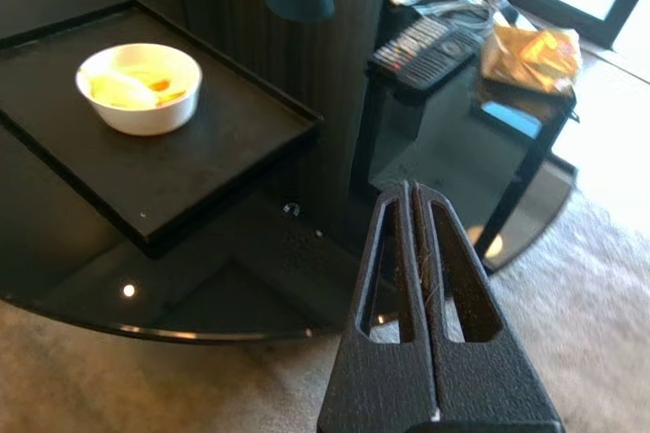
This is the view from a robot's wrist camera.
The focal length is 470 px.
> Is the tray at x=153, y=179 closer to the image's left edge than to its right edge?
Yes
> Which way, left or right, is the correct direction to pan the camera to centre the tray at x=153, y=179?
Left
